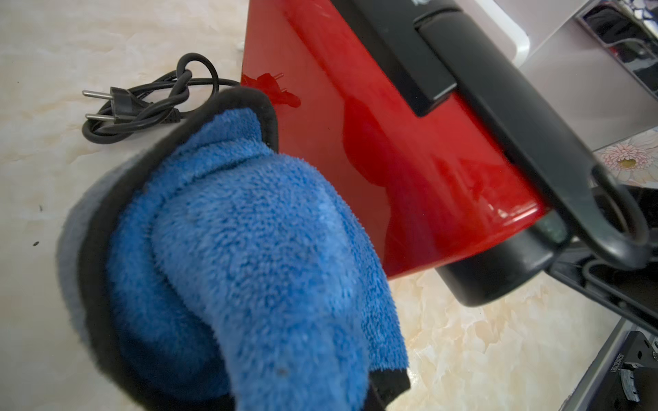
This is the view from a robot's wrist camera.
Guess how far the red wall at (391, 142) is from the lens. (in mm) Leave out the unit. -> 93
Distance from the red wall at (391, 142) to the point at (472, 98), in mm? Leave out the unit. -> 30
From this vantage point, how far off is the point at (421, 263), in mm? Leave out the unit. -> 101
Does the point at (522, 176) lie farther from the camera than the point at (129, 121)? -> No
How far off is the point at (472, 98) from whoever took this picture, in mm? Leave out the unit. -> 81
